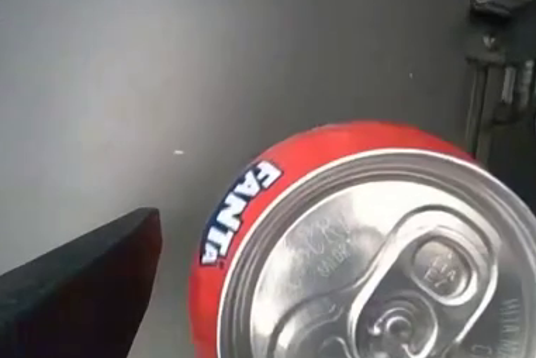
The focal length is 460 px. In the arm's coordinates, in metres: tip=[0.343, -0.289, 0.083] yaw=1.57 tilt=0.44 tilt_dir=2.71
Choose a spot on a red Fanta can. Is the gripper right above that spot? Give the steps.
Red Fanta can: at (381, 274)
Where the gripper would land: (330, 230)
Offset right in the image: about -0.004 m
Offset up in the image: about -0.001 m
Image right, in the arm's axes = (cos(yaw), sin(yaw)) = (cos(1.57), sin(1.57)) = (0.001, 1.000)
Image up, in the arm's axes = (-sin(yaw), cos(yaw)) = (-1.000, 0.001)
Move = offset right * image right + offset up * image up = -0.004 * (0.001, 1.000) + (-0.001) * (-1.000, 0.001) = (0.001, -0.004) m
Target = tip + move = (0.343, -0.289) + (0.001, -0.004) = (0.344, -0.293) m
Distance to move = sqrt(0.001^2 + (-0.004)^2) = 0.004 m
Lined up (within 0.02 m)? 0.004 < 0.02, so yes
